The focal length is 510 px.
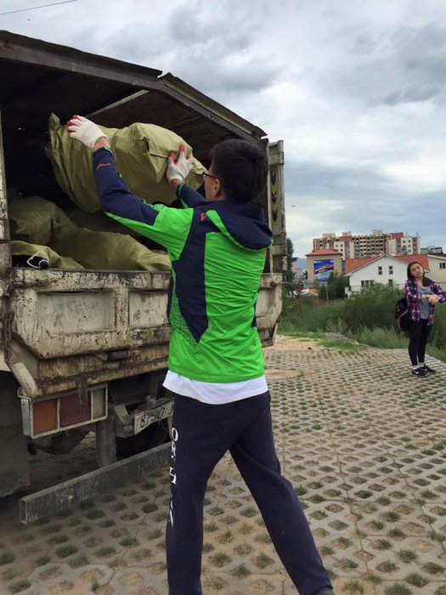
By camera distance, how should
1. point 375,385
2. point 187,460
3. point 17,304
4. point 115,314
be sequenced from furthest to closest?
point 375,385, point 115,314, point 17,304, point 187,460

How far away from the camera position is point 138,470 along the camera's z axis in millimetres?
2947

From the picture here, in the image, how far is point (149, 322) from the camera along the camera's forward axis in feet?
9.52

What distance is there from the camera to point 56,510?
2523 millimetres

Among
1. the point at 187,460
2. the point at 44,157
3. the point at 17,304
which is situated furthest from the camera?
the point at 44,157

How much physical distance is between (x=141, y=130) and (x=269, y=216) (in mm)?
1798

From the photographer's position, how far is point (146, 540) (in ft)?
9.25

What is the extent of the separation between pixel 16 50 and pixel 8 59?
0.06 metres

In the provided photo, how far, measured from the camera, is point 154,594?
2309 mm

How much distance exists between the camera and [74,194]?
313 centimetres

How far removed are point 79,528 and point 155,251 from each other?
5.84 ft

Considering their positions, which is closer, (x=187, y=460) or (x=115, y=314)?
(x=187, y=460)

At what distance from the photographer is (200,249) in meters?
1.87

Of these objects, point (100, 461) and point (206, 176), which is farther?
point (100, 461)

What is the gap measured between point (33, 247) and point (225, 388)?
1352 mm

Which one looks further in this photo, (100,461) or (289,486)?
(100,461)

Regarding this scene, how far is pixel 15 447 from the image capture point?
2717 millimetres

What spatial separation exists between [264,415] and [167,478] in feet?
6.55

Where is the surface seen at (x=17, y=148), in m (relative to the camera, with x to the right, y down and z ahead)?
(-1.53, -1.11, 3.81)

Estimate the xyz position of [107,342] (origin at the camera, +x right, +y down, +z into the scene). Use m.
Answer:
(-0.59, 0.23, 2.64)

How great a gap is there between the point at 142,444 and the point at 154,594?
4.82 ft

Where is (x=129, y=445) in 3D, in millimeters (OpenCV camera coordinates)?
(-676, 1072, 3715)

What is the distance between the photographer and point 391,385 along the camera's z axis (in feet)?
23.1
